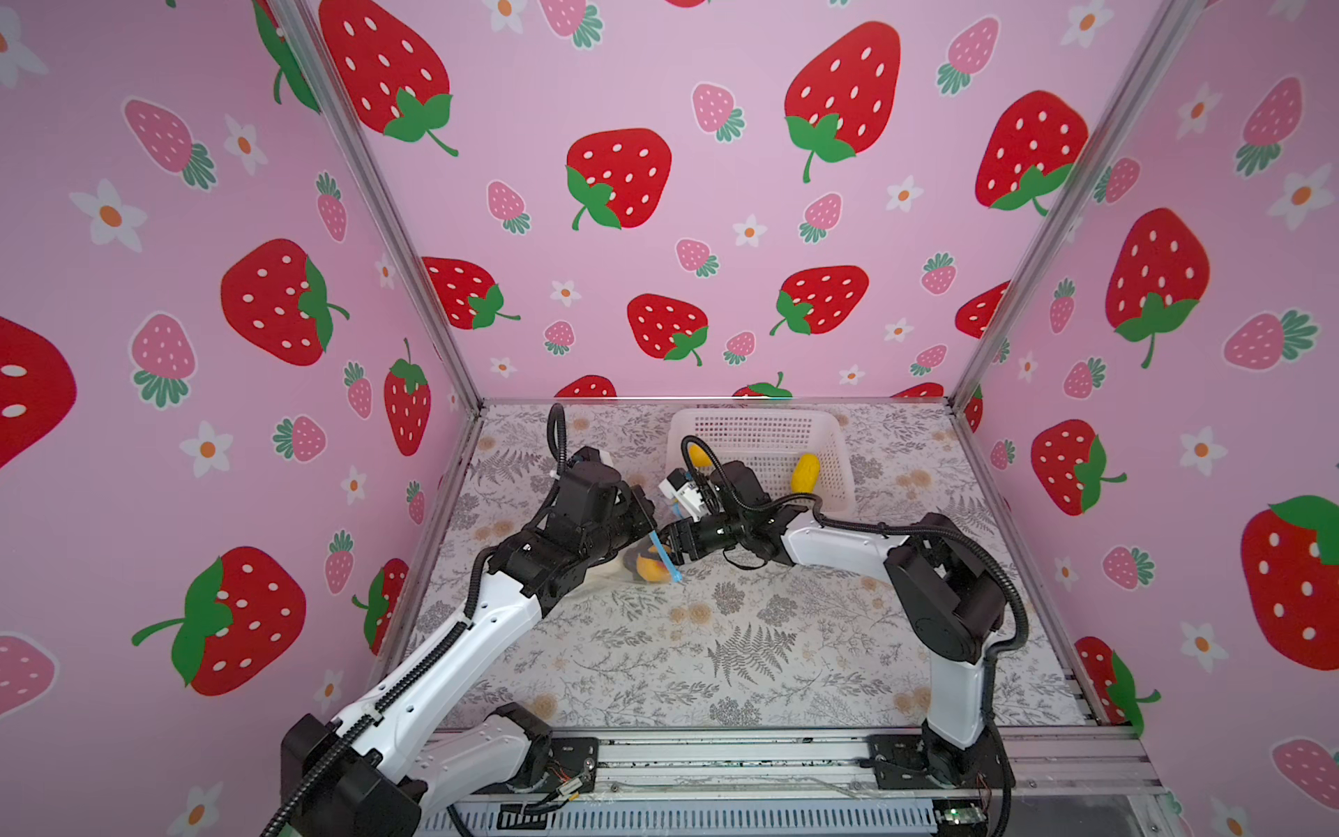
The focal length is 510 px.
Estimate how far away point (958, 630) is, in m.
0.499
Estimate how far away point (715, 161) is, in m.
0.860
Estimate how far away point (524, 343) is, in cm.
114.7
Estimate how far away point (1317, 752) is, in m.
0.554
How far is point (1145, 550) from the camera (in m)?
0.759
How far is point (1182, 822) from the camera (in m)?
0.711
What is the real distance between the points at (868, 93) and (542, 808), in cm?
116.5
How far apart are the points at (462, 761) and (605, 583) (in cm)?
41.3
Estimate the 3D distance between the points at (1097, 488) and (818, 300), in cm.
59.8
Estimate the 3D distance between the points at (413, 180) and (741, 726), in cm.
105.9
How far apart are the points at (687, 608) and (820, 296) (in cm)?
68.4
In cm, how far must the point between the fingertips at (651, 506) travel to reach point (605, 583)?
23.7
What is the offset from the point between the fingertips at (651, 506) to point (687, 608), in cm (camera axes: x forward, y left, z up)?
13.5, -5.4, -19.9
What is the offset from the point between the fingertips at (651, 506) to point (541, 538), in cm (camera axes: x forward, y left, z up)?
-22.5, 10.4, -1.0
